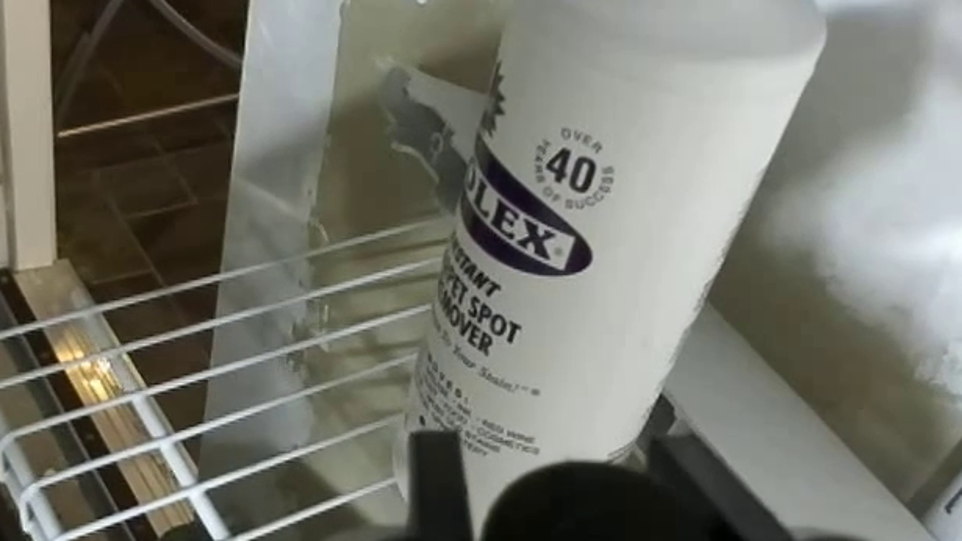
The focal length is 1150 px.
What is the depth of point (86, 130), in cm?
217.9
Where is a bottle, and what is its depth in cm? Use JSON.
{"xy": [659, 47], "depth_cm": 27.0}
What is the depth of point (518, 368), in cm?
34.2
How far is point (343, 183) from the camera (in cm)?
77.5
